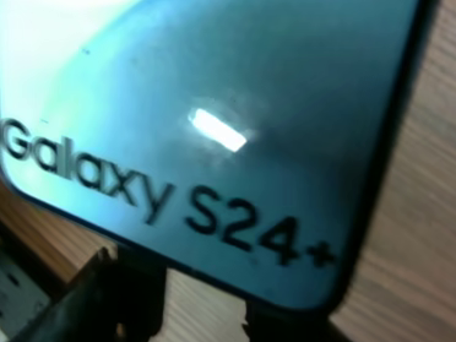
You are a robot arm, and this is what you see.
Alignment to the phone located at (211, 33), two components please: lateral and vertical. Give it in cm. A rough figure will do. Write numbers in words.
Answer: Right zero centimetres / up six centimetres
Estimate depth: the phone. Give it in cm. A rough figure will do. Write numbers in words.
Answer: Six centimetres
